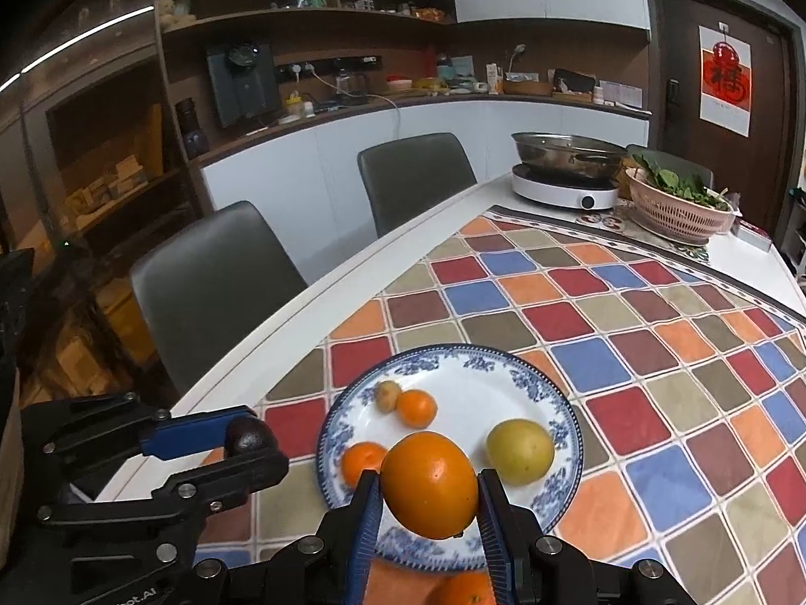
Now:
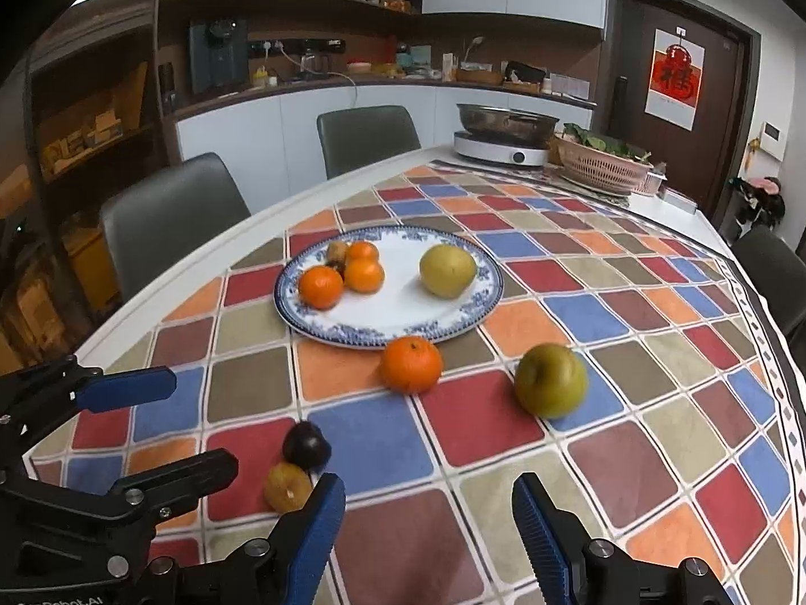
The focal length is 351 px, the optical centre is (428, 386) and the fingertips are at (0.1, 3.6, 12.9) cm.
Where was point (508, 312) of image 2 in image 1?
[587, 493]
